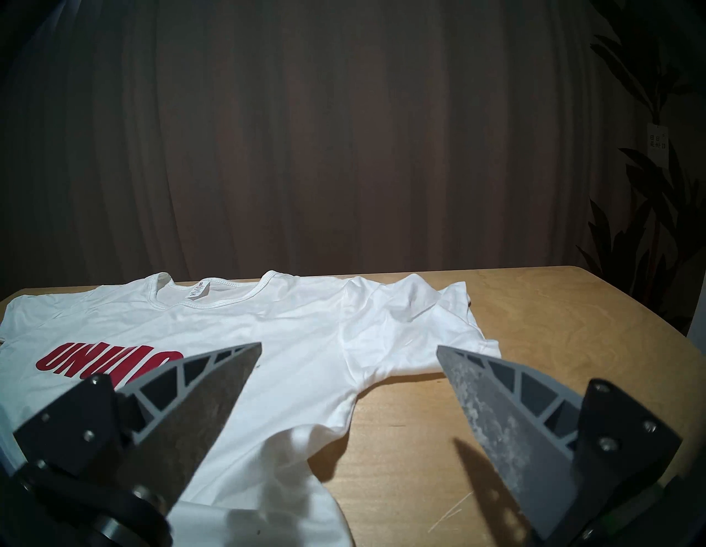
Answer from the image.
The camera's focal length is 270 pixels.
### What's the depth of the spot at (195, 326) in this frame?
Roughly 28.8 cm

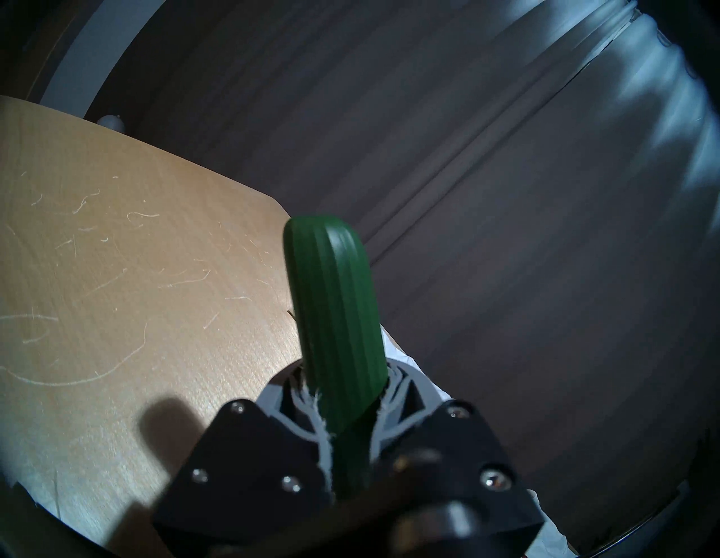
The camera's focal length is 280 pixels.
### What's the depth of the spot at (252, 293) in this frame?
Roughly 25.0 cm

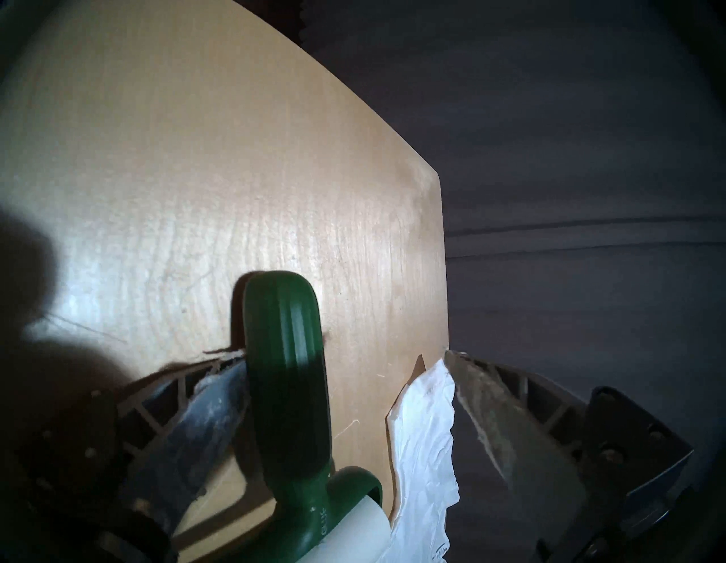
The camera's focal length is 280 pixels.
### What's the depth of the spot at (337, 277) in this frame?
Roughly 17.4 cm

